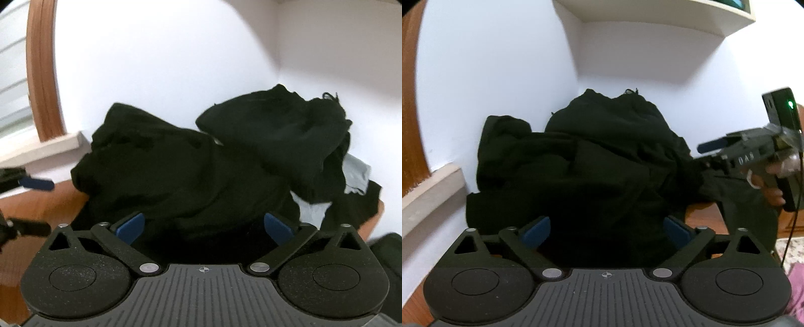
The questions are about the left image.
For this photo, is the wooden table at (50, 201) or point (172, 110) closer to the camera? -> wooden table at (50, 201)
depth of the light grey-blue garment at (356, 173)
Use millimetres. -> 320
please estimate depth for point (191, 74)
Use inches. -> 16.2
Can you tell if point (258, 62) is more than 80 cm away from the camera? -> no
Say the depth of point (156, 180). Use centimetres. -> 24.7
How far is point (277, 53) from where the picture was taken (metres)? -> 0.466
